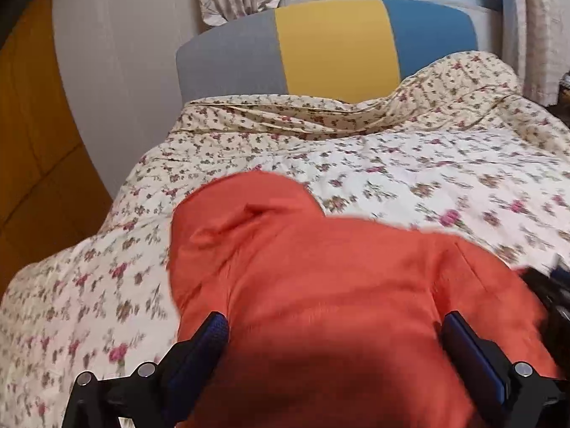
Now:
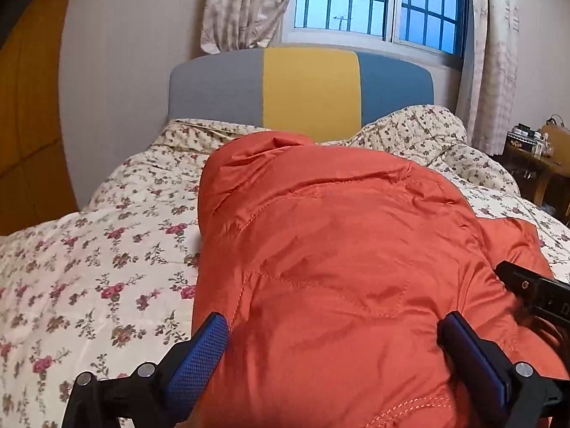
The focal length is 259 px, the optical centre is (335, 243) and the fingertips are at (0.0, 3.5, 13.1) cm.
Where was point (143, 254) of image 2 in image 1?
[144, 301]
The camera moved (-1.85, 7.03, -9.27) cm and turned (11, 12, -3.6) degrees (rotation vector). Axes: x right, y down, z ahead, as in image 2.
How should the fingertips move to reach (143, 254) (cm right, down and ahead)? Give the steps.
Same point in image 1: (144, 301)
Lens distortion: too large to triangulate
Depth by eye: about 24.6 cm
Right of the camera: about -22.9 cm
Down from the camera: about 1.3 cm
Offset = (right, down, depth) - fingertips = (-22.9, 1.3, 24.6) - (0.0, 3.5, 13.1) = (-22.9, -2.2, 11.5) cm
If I closed now, would that point be between the fingertips? no
